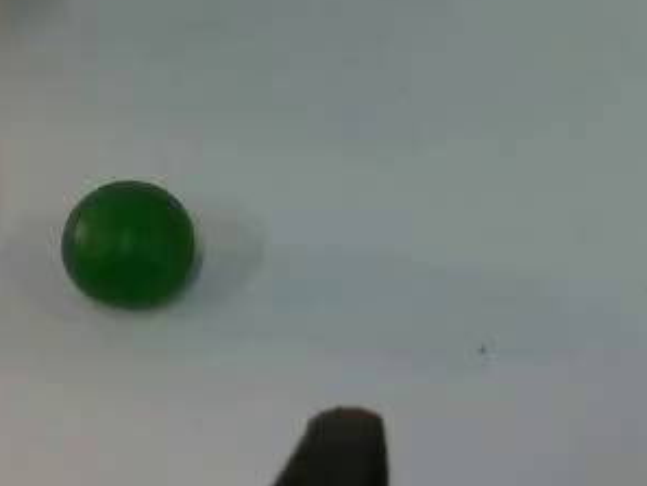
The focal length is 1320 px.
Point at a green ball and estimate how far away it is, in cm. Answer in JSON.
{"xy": [129, 234], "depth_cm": 44.4}
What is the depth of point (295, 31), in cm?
55.3
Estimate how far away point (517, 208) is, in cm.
48.9
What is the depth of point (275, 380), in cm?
44.6
